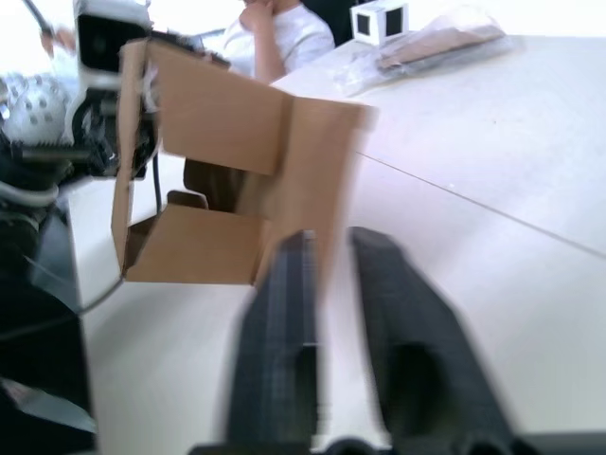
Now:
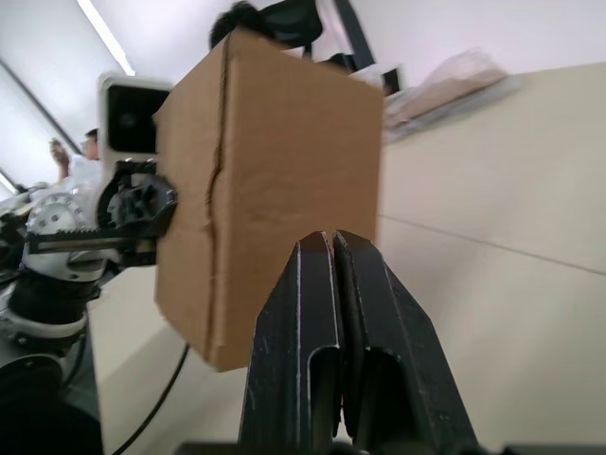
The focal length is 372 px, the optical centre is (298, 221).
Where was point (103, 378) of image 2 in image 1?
[79, 259]
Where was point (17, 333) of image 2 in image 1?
[1, 198]
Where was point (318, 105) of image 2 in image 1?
moved
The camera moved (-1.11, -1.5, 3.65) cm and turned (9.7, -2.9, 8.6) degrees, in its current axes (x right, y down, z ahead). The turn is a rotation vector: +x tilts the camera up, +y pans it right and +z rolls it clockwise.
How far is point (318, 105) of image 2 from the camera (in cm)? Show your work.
Same point in image 1: it moved, so can't triangulate
Depth by eye: about 12.9 cm
